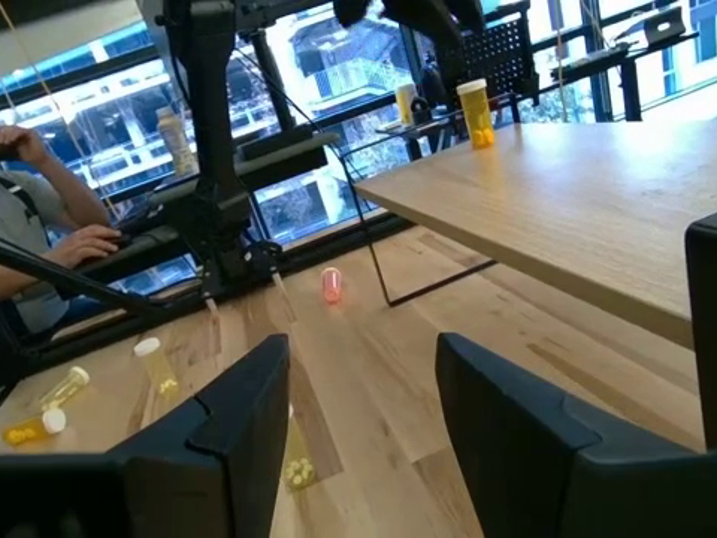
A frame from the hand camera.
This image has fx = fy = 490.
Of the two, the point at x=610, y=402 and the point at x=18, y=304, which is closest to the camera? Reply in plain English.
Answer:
The point at x=610, y=402 is the nearer one.
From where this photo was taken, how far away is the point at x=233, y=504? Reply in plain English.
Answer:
It's 6.1 centimeters away.
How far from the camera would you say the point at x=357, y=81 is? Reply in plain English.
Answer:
The camera is 346.7 centimeters from the point at x=357, y=81.
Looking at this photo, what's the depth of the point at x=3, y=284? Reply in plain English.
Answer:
Close to 70.1 centimeters.
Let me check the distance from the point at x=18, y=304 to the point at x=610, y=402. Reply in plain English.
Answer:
Roughly 86.7 centimeters in a straight line.
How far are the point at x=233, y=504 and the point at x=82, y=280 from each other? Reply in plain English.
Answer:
Just about 73.8 centimeters.
